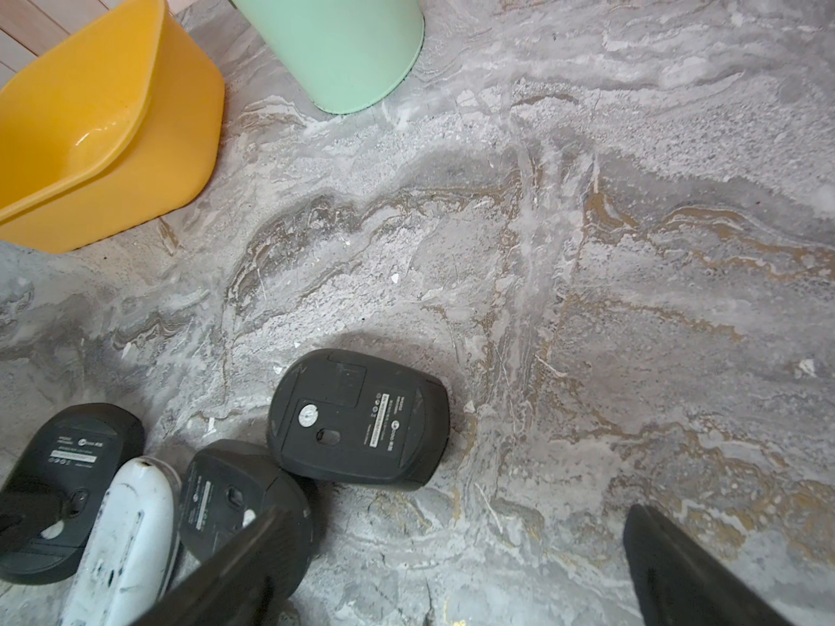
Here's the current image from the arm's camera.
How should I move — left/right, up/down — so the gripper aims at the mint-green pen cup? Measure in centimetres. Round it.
left by 8 centimetres / up by 13 centimetres

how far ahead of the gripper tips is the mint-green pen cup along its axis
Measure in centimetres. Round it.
about 22 centimetres

